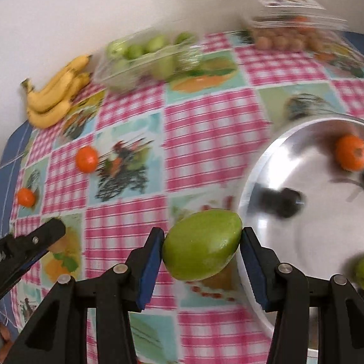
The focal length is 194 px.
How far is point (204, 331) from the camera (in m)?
0.147
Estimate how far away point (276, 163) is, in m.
0.171
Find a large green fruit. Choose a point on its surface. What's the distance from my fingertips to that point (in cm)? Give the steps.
Where the fingertips would meet: at (201, 235), depth ≈ 12.9 cm
Large green fruit: at (202, 244), depth ≈ 9.8 cm
Forward = object depth − fingertip depth = 9.8 − 12.9 = -3.1 cm
Right of the fingertips ≈ 0.0 cm
Down from the fingertips ≈ -0.4 cm
Total distance = √(forward² + right² + down²) = √((-3.1)² + 0.0² + (-0.4)²) = 3.1 cm
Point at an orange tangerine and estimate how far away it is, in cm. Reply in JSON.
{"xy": [352, 152], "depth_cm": 14.3}
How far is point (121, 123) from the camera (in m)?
0.263
